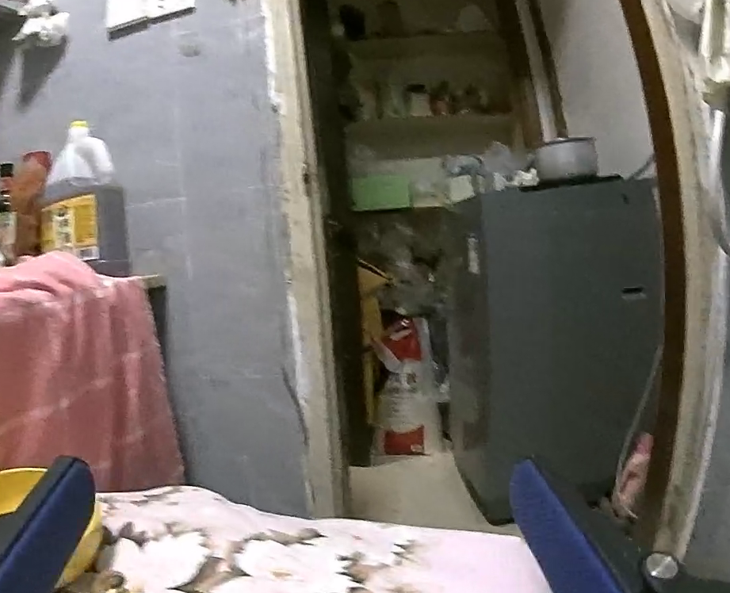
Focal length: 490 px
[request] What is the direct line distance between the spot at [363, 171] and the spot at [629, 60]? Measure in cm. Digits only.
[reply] 118.5
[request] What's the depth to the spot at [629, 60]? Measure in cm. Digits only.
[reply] 108.8
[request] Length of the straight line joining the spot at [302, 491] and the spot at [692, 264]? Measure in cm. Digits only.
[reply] 80.3
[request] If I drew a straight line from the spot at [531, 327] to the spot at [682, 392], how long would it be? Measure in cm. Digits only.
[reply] 40.3
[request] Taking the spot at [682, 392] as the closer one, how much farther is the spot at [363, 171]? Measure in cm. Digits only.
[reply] 122.7
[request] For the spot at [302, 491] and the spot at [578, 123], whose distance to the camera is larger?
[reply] spot at [578, 123]
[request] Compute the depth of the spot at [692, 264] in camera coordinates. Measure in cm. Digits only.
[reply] 73.4
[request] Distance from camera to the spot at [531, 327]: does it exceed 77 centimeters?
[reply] Yes.
